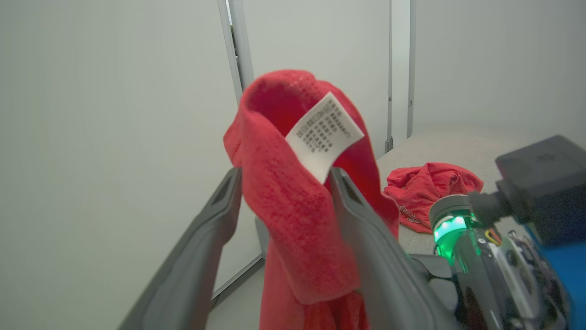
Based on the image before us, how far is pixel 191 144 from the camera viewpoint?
58.4 cm

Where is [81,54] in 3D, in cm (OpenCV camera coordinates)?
(-40.4, -19.7, 40.3)

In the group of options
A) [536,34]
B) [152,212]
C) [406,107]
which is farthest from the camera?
[406,107]

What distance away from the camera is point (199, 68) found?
57.1 cm

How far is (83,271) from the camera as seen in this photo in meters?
0.45

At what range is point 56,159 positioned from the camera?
15.68 inches

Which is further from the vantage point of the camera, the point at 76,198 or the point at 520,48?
the point at 520,48

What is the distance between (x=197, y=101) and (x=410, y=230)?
1.906ft

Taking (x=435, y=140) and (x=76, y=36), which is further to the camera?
(x=435, y=140)

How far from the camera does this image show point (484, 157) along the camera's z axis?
2.240 ft

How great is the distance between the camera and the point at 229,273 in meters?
0.73

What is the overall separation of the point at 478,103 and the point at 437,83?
229 millimetres

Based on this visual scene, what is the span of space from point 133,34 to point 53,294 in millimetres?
561

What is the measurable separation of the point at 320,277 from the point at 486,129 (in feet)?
3.88

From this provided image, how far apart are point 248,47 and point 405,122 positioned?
46.88 inches

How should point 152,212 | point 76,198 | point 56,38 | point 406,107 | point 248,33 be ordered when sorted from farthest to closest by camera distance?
point 406,107
point 248,33
point 152,212
point 76,198
point 56,38

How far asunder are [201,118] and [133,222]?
30.1 cm

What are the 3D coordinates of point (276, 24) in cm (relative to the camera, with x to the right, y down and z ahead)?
(-5.4, -43.2, 71.7)

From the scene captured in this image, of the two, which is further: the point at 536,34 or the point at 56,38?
the point at 536,34

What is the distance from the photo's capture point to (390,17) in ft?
4.28

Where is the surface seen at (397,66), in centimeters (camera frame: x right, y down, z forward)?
(64.9, -57.3, 138.5)

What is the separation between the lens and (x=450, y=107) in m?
1.21

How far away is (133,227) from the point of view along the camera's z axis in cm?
51.0
